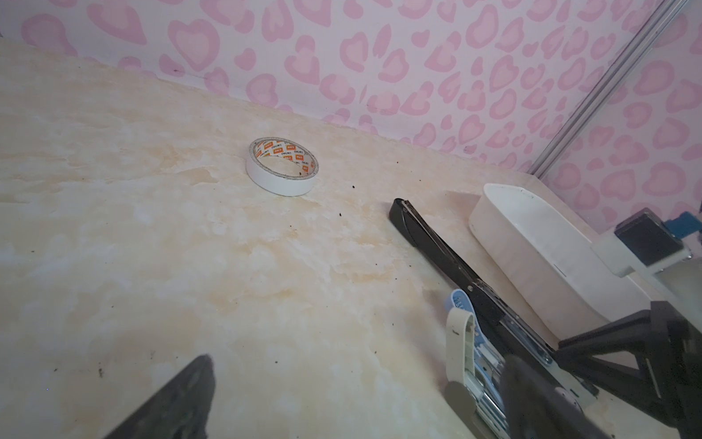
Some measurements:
camera-to-pixel (449, 429) distance = 25 centimeters
pixel (124, 48) z distance from camera = 45 centimeters
pixel (344, 304) depth from viewpoint = 29 centimeters
viewer distance to pixel (691, 407) = 21 centimeters
